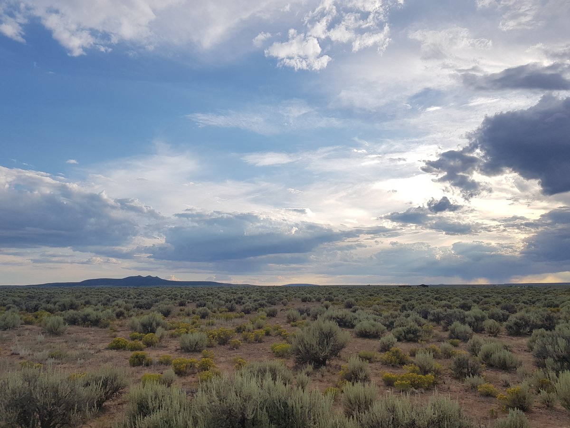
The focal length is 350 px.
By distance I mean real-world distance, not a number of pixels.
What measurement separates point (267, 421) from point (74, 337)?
48.1ft

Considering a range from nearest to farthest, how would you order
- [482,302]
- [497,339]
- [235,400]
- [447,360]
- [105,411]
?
[235,400] → [105,411] → [447,360] → [497,339] → [482,302]

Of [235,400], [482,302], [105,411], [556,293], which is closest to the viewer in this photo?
[235,400]

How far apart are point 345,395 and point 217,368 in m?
5.24

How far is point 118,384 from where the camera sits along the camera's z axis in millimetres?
8047

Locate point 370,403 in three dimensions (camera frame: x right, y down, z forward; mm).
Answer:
(1697, 3777, 6898)

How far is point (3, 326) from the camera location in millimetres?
17906

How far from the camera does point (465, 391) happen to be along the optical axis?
9.30 meters

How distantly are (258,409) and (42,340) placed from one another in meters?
14.4

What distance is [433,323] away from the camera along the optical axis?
2033 centimetres

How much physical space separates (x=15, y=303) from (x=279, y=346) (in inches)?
1057

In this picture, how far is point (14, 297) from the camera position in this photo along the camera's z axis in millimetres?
34531

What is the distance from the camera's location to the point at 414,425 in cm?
507

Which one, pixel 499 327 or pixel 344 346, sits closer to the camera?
pixel 344 346

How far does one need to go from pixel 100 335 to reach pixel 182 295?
22.8 m

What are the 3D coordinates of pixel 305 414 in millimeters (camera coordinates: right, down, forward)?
(314, 3047, 5262)

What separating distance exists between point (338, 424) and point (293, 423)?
71cm

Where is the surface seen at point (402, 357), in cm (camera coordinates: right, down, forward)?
(409, 500, 1205)

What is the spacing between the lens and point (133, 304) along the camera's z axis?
2912cm

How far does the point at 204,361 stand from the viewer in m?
11.3

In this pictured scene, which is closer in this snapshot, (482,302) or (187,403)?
(187,403)

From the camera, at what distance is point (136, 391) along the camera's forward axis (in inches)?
257

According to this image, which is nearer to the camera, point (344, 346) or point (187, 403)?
point (187, 403)
